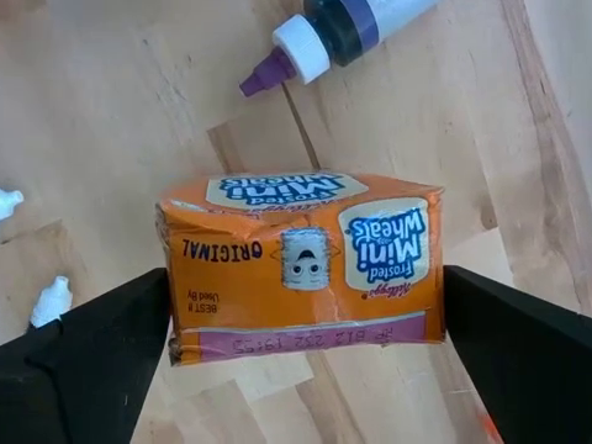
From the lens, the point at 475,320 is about 93 millimeters away.
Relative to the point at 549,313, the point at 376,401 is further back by 172 millimeters.
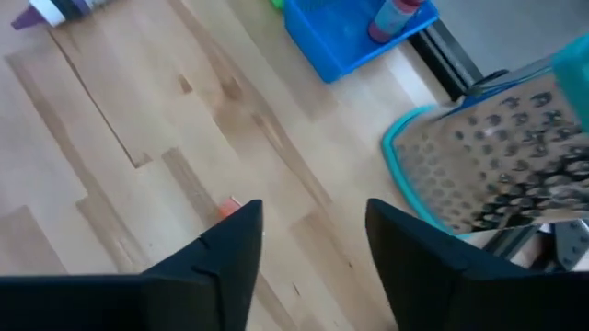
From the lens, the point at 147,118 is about 293 millimeters away.
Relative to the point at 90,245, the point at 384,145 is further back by 79 millimeters.
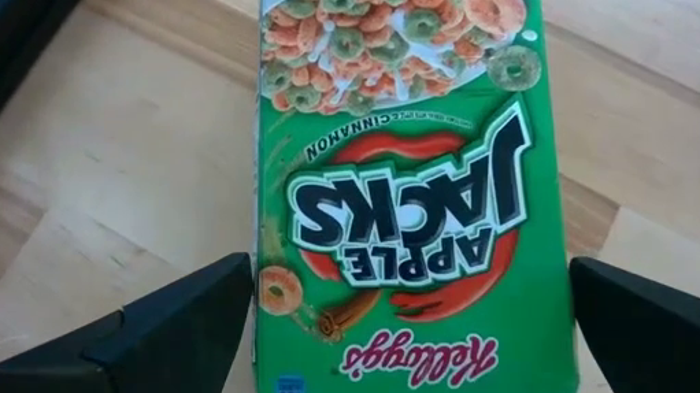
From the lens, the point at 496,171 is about 106 millimeters away.
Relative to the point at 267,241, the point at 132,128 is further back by 49 millimeters.
